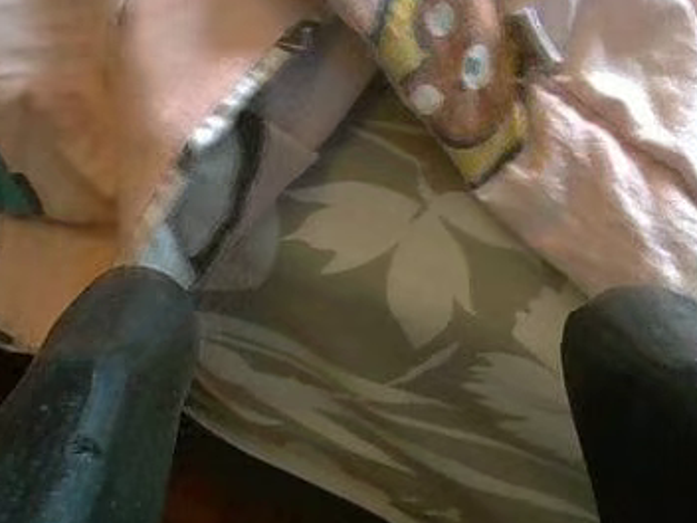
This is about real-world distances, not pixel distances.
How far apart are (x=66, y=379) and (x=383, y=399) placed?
0.276m

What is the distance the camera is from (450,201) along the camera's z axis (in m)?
0.285

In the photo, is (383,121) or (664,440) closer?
(664,440)

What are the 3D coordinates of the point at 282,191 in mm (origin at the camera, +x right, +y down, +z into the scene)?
(-23, -24, 277)

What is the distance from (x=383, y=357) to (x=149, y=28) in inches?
5.96

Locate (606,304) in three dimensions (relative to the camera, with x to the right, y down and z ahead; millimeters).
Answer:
(31, 5, 99)

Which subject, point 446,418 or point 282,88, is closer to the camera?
point 282,88

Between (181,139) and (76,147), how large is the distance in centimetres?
5.9

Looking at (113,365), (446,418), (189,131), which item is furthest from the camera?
(446,418)

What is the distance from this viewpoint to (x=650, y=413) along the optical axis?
8.0cm

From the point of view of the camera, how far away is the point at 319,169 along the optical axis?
28.9 cm

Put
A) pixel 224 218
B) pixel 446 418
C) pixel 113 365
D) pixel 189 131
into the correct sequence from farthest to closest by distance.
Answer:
pixel 446 418 > pixel 224 218 > pixel 189 131 > pixel 113 365

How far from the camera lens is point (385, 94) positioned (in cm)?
29.0

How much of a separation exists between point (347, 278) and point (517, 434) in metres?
0.096

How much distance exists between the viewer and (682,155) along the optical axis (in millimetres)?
270

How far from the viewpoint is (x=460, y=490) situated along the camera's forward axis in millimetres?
379

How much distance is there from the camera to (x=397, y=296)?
0.294 meters

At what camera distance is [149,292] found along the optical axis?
0.094 meters

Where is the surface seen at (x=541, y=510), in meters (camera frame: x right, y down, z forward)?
(0.087, 0.113, 0.365)

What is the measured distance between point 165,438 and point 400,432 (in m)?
0.281

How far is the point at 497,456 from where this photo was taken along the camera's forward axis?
340mm

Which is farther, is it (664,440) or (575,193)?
(575,193)

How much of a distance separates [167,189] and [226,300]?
0.106m
